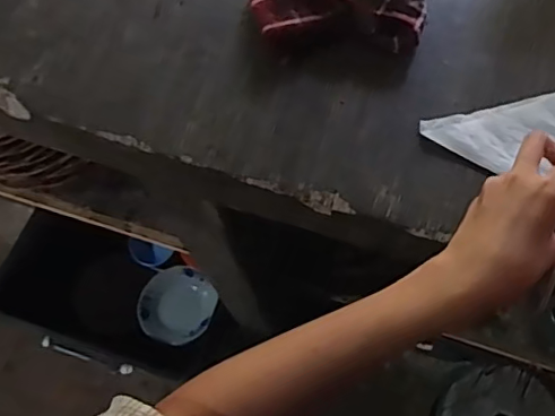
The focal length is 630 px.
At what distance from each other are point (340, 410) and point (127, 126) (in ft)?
3.323

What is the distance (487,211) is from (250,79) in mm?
216

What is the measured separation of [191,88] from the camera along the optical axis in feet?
1.662

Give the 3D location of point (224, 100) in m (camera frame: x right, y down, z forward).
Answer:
(-0.040, -0.085, 0.499)

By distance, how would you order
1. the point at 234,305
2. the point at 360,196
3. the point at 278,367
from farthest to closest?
the point at 234,305 → the point at 360,196 → the point at 278,367

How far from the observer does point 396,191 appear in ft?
1.522

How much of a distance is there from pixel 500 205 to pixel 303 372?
16.0 centimetres

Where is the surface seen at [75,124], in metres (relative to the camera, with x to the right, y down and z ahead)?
(-0.154, -0.065, 0.508)

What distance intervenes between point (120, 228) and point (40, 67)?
502 mm

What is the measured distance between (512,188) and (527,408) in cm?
87.5

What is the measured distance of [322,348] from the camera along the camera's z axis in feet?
1.244

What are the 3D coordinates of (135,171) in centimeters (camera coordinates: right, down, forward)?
(-11.6, -3.1, 53.9)

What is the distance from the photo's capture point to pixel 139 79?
51.4 centimetres

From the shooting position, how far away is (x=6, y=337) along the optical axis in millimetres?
1467

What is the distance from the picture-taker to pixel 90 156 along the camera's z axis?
1.776 feet

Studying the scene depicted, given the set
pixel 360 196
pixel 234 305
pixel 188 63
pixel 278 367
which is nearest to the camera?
pixel 278 367

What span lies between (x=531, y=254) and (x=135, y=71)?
33.5 centimetres

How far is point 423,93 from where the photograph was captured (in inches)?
19.29

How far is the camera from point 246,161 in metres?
0.480

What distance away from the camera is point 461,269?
1.236 ft

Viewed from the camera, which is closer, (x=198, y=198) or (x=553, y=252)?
(x=553, y=252)

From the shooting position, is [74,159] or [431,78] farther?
[74,159]

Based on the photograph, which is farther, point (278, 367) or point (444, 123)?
point (444, 123)
